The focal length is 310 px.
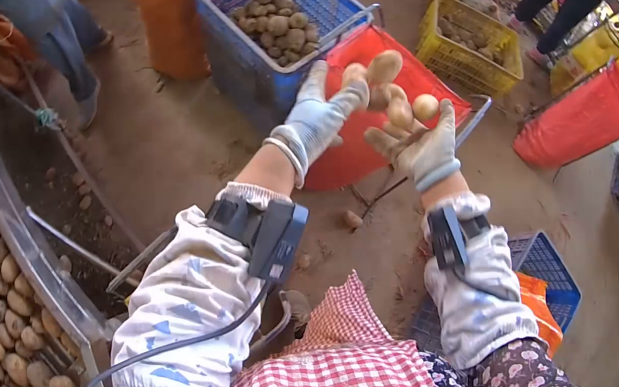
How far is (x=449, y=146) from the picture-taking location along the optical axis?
38.2cm

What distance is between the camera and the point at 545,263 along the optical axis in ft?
3.612

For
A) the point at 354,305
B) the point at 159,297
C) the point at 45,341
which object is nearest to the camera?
the point at 159,297

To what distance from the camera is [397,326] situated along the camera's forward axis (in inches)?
48.19

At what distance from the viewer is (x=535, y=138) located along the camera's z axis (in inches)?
50.45

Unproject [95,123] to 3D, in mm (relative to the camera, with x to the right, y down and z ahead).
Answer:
(-1045, -331, 1230)

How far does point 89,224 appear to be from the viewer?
1138 millimetres

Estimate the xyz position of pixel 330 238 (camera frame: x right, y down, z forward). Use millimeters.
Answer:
(86, 181, 1241)

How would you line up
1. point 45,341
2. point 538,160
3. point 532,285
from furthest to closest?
point 538,160 → point 532,285 → point 45,341

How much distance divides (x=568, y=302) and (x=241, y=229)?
1537 millimetres

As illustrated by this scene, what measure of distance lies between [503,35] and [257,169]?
1.756m

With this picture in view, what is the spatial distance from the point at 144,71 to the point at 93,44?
34.9 cm

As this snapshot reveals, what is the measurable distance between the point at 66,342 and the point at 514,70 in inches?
71.84

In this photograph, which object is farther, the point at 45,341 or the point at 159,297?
the point at 45,341

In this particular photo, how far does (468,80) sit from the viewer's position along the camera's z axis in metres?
1.349

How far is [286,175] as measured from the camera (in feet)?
0.978

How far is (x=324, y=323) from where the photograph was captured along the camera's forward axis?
0.708 meters

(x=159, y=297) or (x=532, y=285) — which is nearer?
(x=159, y=297)

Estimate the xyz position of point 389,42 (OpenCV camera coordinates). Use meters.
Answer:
(0.195, -0.358, 0.664)

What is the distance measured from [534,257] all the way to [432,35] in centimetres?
113.4

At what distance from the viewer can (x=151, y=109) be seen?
1263 mm

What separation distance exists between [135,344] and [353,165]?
1115 mm

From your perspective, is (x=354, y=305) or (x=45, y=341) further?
(x=354, y=305)
